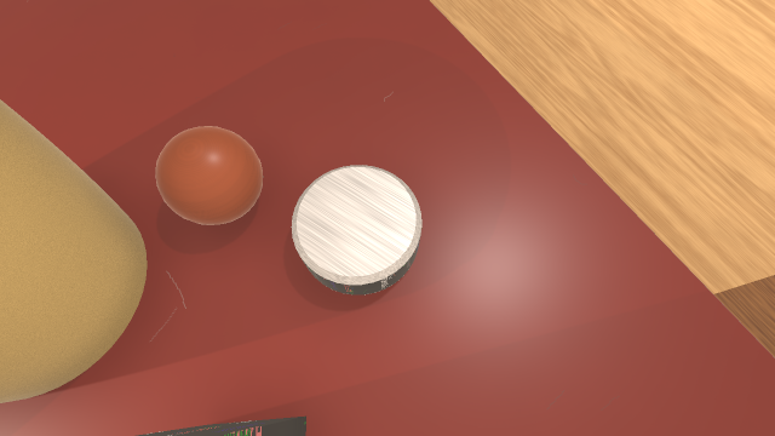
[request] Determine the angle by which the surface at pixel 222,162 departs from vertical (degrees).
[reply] 54
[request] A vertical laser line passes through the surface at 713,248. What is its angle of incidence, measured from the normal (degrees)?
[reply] 90
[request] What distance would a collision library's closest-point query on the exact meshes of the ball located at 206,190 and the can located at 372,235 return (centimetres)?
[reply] 2.9
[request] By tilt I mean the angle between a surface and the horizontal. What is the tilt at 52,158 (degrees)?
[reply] 86
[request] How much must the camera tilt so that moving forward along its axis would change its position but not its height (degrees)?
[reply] 66
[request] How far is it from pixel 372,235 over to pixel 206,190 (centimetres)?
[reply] 10.5
